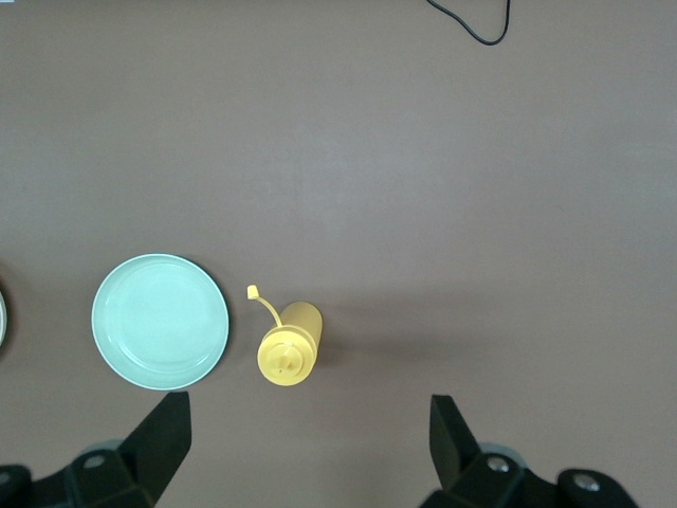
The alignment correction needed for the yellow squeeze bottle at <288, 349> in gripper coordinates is 4.3 cm left and 7.0 cm down.
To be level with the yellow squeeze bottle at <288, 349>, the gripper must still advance 26.2 cm.
